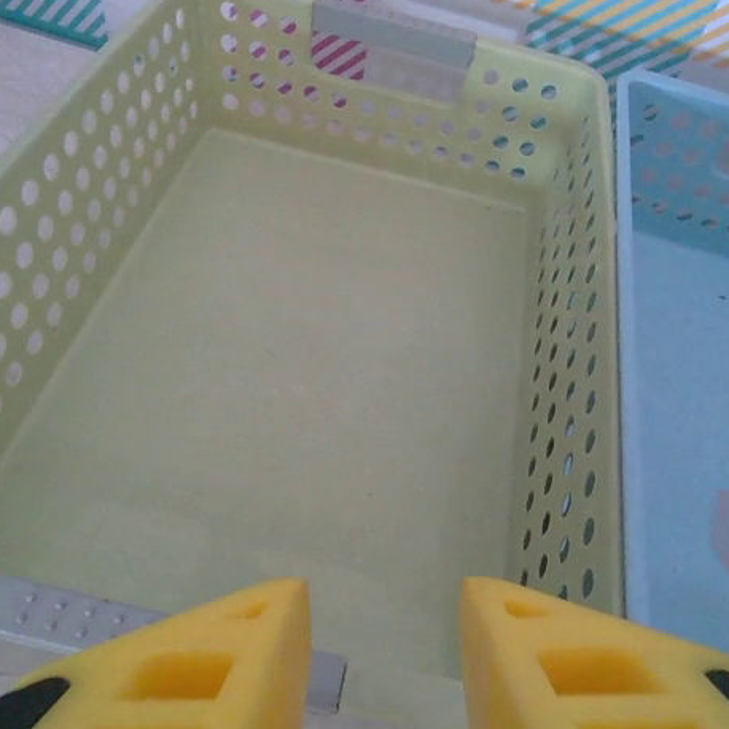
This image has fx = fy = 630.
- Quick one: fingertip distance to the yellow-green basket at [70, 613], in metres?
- 0.076m in a straight line.
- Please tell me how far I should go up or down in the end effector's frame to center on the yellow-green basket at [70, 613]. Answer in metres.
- You'd move 0.029m down.
